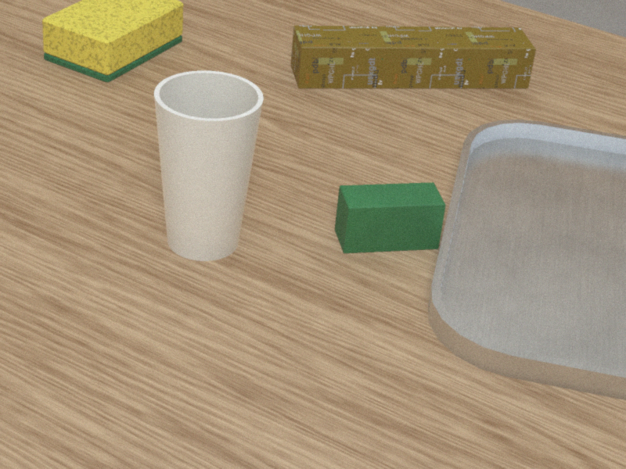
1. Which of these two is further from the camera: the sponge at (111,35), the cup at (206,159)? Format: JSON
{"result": "sponge"}
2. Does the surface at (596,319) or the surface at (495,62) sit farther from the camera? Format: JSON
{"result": "surface at (495,62)"}
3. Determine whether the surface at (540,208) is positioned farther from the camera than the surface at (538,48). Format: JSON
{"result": false}
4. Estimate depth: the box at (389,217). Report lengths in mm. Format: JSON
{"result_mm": 804}
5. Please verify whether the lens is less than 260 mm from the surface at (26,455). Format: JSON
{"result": false}
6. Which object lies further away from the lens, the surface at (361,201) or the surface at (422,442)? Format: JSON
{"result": "surface at (361,201)"}
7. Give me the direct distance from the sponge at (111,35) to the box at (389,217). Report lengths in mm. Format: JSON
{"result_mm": 308}
